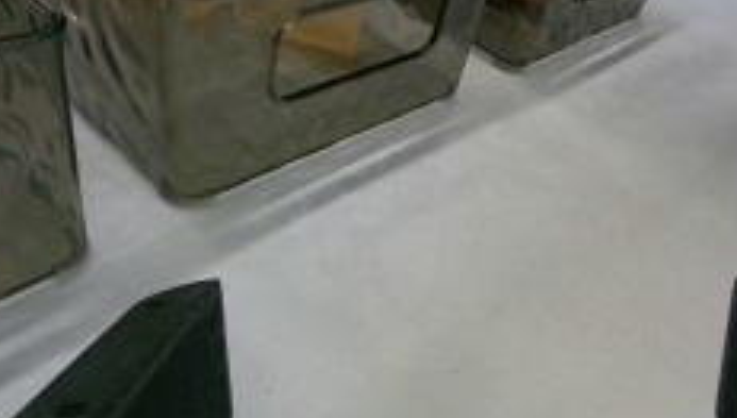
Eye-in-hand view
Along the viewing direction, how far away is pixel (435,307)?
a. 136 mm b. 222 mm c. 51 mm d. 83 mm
b
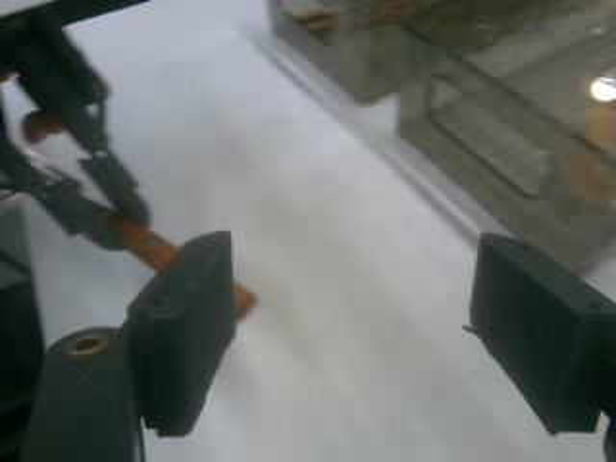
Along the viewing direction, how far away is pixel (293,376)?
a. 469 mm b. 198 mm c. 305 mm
b
